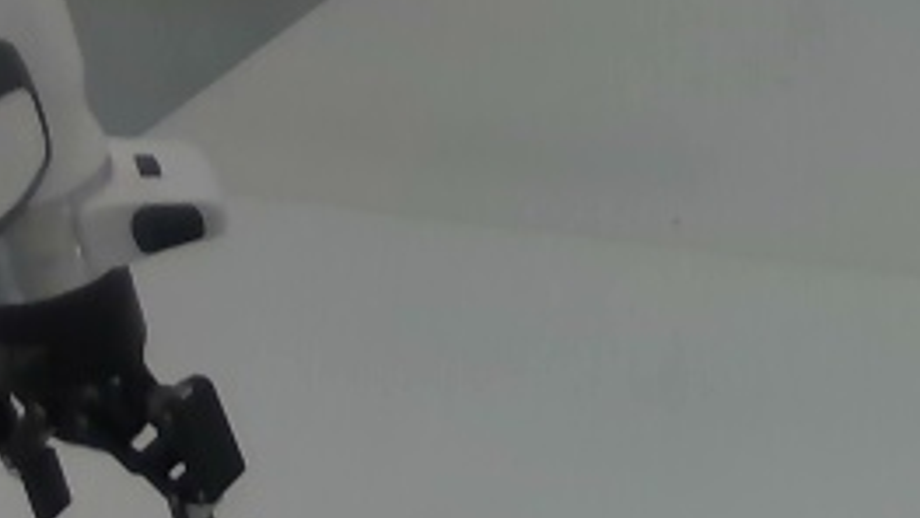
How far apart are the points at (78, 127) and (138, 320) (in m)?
0.112
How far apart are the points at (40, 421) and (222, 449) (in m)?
0.090
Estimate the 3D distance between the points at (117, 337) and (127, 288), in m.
0.024
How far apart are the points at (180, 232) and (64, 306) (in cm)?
6.2
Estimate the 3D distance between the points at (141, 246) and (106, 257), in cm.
1.7
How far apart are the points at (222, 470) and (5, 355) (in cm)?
11.7
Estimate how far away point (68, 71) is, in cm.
93.7
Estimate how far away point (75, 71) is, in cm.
94.4
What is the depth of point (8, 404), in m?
1.090
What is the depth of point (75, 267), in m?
0.968
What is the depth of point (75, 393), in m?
1.033
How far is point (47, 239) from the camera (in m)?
0.954
